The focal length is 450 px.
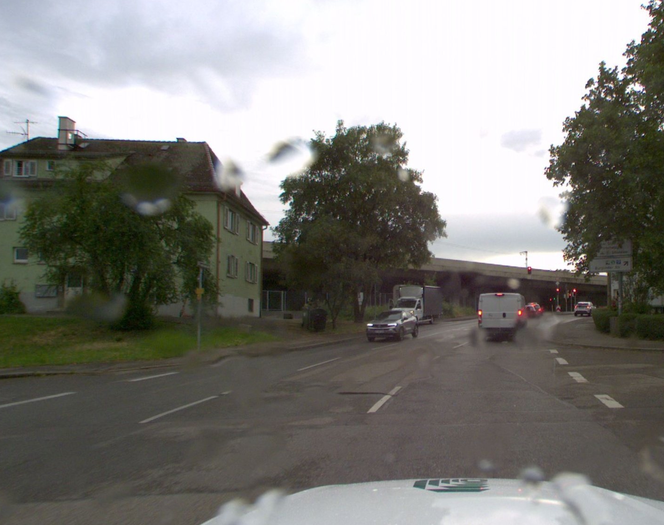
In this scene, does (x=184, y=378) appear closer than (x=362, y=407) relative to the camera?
No

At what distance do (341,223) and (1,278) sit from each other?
1928cm

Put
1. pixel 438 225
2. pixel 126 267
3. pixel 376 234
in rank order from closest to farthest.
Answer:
pixel 126 267 → pixel 376 234 → pixel 438 225

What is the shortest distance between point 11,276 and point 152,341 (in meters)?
15.3

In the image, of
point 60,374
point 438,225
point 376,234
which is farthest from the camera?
point 438,225

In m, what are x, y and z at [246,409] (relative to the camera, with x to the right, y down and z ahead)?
(-1.27, 2.30, 7.51)

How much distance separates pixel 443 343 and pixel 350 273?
8.64 metres

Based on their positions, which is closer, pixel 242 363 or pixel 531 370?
pixel 531 370

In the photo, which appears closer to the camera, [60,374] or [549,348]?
[60,374]

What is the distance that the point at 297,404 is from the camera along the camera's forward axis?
7.56 meters

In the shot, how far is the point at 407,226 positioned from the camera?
31.6 metres

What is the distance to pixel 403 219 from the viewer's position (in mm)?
30873

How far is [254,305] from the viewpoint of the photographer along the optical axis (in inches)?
1416

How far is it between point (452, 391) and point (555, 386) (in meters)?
2.10

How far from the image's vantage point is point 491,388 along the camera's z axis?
800 centimetres

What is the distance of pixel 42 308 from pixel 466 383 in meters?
28.8

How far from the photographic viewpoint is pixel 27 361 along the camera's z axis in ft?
53.2

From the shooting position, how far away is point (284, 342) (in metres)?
21.6

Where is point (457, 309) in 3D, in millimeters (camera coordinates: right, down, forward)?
(15213, 5512, 52685)

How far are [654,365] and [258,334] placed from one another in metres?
17.4

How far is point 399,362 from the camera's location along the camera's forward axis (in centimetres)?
1311

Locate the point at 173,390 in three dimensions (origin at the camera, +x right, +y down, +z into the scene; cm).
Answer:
(-312, 263, 1025)

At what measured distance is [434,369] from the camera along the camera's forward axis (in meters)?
11.2
